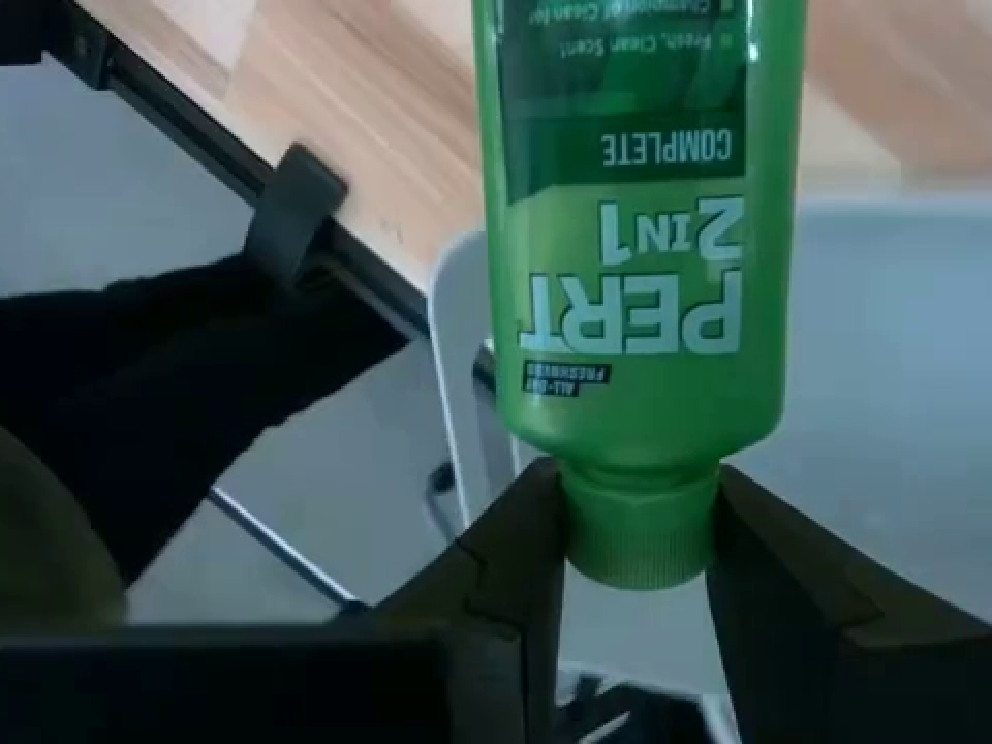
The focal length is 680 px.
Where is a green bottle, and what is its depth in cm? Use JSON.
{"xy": [641, 89], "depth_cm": 7.0}
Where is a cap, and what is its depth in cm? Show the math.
Position in the image: (641, 513)
Edges: (571, 527), (709, 527)
Span in pixels = 709 - 571 = 138 px
Real span ≈ 1.8 cm
Distance from the camera = focal length × real span / span in pixels = 680 × 1.8 / 138 = 8.9 cm
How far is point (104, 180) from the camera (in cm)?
126.7
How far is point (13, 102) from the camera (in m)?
1.267
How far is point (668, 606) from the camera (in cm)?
20.8
